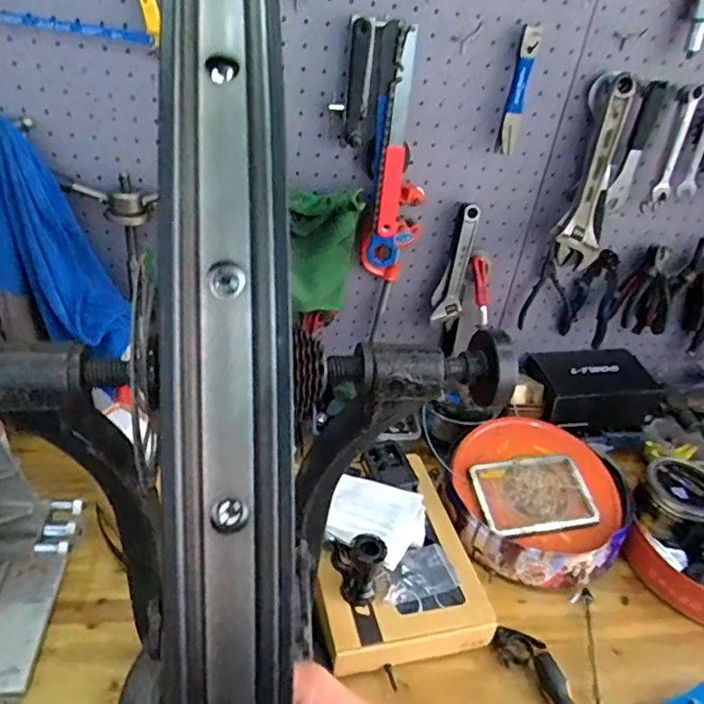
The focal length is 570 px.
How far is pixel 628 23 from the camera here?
2.640ft

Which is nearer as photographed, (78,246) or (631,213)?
(78,246)

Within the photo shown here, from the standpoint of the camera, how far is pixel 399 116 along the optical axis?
0.832 metres

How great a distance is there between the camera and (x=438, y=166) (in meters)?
0.922

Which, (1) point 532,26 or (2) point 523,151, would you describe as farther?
(2) point 523,151

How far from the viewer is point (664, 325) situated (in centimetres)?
115.3

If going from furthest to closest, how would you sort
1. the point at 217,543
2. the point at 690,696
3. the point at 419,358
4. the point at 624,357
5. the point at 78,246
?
the point at 624,357, the point at 78,246, the point at 690,696, the point at 419,358, the point at 217,543

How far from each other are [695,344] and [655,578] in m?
0.536

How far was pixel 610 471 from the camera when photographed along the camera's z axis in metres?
1.005

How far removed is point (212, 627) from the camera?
131 mm

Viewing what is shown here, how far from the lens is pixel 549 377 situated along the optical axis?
114.8cm

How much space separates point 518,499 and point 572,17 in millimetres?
719

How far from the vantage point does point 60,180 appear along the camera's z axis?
0.836 meters

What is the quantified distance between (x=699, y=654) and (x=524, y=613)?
0.879 ft

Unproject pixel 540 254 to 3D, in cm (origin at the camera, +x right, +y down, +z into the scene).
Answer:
(33.8, -17.6, 103.3)

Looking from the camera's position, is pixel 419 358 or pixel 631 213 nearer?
pixel 419 358

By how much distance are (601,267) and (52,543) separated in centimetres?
96.5

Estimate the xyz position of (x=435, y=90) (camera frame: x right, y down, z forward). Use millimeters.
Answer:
(124, -389, 856)

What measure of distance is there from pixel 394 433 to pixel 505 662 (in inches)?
17.57

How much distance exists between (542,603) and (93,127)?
3.177 ft

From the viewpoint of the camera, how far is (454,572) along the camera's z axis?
0.803 m

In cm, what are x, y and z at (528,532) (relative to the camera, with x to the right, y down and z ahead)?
(27.2, 27.8, 88.8)

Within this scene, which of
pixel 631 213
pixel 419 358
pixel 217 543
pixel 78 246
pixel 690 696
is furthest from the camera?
pixel 631 213
